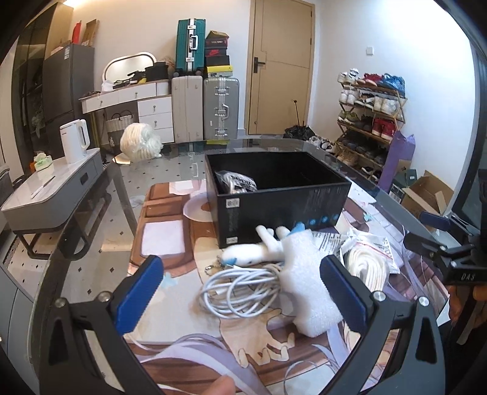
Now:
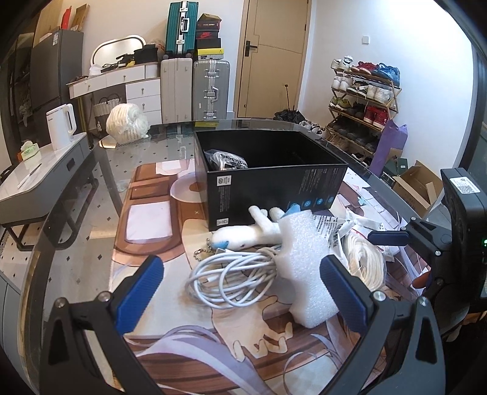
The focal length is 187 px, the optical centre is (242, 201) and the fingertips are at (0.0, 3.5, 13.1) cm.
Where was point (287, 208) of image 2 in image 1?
[293, 227]
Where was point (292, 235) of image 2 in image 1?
[293, 252]
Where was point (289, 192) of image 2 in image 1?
[294, 212]
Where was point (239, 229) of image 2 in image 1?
[246, 247]
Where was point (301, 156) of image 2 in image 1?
[308, 177]
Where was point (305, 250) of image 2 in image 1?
[306, 266]
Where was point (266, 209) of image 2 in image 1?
[272, 228]
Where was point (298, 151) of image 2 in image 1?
[305, 171]
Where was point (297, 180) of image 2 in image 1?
[302, 200]
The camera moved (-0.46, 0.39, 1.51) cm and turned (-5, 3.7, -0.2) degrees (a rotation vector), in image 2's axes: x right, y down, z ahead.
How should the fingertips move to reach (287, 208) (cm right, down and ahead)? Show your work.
Match in image 1: (293, 227)
Lens distortion: small
With the camera's turn undone = (293, 227) rotated by (5, -3.7, 0.2) degrees = (280, 210)
Shift in x = 280 − 287 = -7 px, too small to triangulate
Depth ≈ 22.2 cm
Right of the camera ≈ 5.5 cm
Down from the camera ≈ 0.8 cm
From the fingertips = (right, down, depth) − fingertips = (5.5, 0.8, 22.2) − (0.0, 3.5, 13.1) = (5.5, -2.7, 9.1) cm
Between the fingers? no
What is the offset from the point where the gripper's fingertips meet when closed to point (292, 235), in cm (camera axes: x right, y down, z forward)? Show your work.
Match in image 1: (293, 252)
Lens distortion: too large to triangulate
Depth ≈ 13.3 cm
Right of the camera ≈ 3.7 cm
Down from the camera ≈ 2.5 cm
From the fingertips = (right, down, depth) − fingertips = (3.7, 2.5, 13.3) − (0.0, 3.5, 13.1) = (3.7, -1.0, 0.2) cm
Between the fingers? maybe
